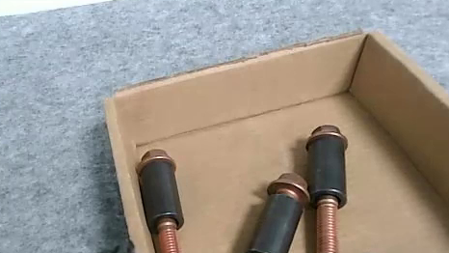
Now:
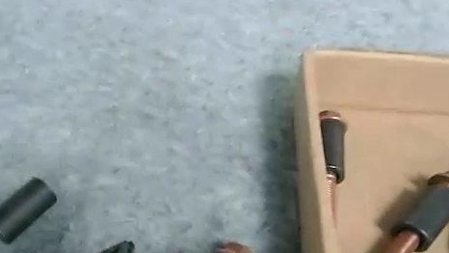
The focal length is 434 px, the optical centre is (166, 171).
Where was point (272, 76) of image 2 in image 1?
[96, 126]
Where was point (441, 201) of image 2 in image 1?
[280, 213]
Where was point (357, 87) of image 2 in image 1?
[176, 114]
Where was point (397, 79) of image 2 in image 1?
[209, 95]
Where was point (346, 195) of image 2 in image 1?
[194, 234]
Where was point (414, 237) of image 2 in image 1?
out of view
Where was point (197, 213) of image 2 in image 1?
out of view
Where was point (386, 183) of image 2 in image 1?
[231, 206]
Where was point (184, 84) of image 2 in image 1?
[4, 166]
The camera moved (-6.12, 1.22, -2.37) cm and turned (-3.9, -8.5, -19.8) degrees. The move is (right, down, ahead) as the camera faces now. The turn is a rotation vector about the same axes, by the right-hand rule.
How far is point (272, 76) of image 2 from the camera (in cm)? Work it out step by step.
In image 1: (96, 126)
Lens distortion: small
Corrected for the turn = (96, 126) rotated by (3.9, 8.5, 19.8) degrees = (184, 87)
Disparity in x = 184 − 272 = -88 px
Pixels from centre = 184 − 166 = 18 px
Depth = (focal length × move right − pixels from centre × move ahead) / disparity = (434 × (-6.12) − 18 × (-2.37)) / (-88) = (-2656.08 − (-42.66)) / (-88) = -2613.42 / (-88) = 29.7 cm
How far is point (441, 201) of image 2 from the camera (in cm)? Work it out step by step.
In image 1: (280, 213)
Lens distortion: small
Corrected for the turn = (280, 213) rotated by (3.9, 8.5, 19.8) degrees = (332, 234)
Disparity in x = 332 − 441 = -109 px
Pixels from centre = 332 − 166 = 166 px
Depth = (focal length × move right − pixels from centre × move ahead) / disparity = (434 × (-6.12) − 166 × (-2.37)) / (-109) = (-2656.08 − (-393.42)) / (-109) = -2262.66 / (-109) = 20.8 cm
